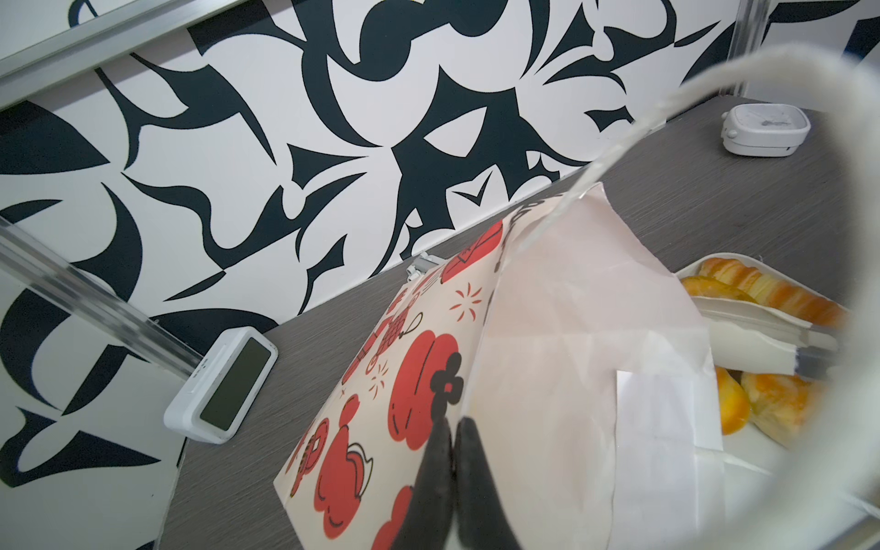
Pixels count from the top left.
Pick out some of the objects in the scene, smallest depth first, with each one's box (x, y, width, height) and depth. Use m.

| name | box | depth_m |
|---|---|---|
| bread roll | [741, 372, 84, 75] | 0.235 |
| bread roll | [699, 258, 147, 70] | 0.308 |
| white digital clock | [164, 327, 114, 117] | 0.394 |
| white digital clock | [721, 104, 90, 53] | 0.458 |

